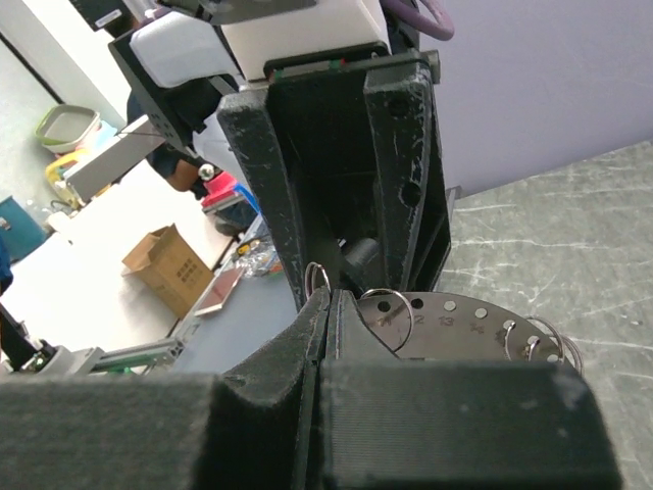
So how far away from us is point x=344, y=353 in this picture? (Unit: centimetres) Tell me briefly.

In camera coordinates, point x=344, y=353 has a depth of 8.7 centimetres.

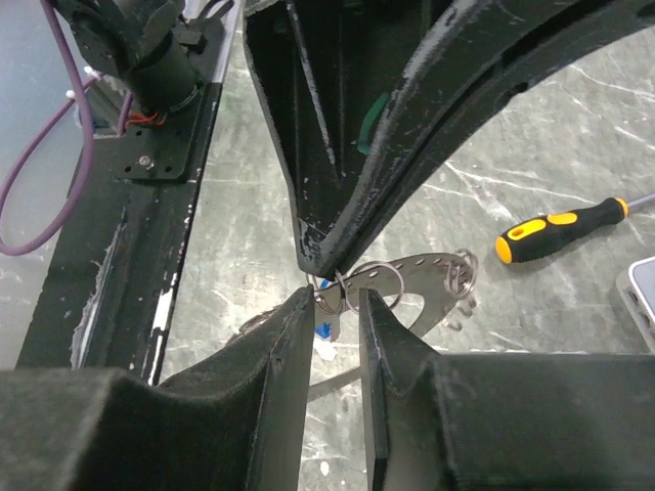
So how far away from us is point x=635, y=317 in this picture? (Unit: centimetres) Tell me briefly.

In camera coordinates, point x=635, y=317 has a depth of 30.2 centimetres.

